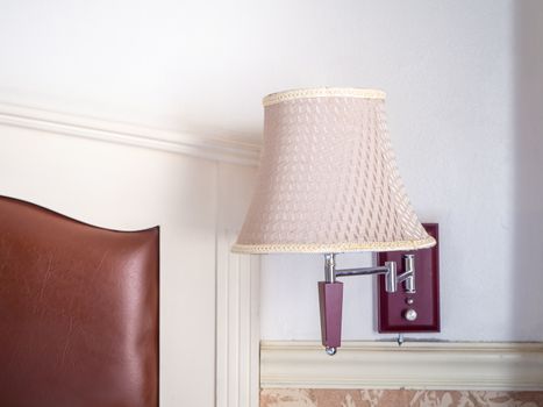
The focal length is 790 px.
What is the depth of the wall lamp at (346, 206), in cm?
79.2
